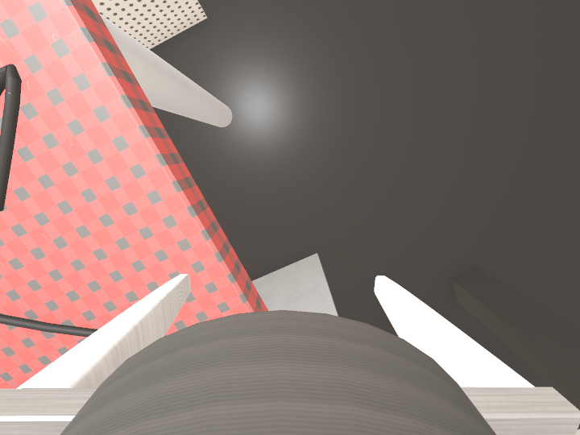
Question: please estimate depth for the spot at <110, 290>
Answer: Looks like 170 millimetres.

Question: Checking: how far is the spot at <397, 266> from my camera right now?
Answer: Somewhere near 1228 millimetres.

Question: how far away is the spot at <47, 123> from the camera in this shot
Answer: The spot at <47, 123> sits about 140 millimetres away.

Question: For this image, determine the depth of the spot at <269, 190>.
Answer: Roughly 1105 millimetres from the viewpoint.

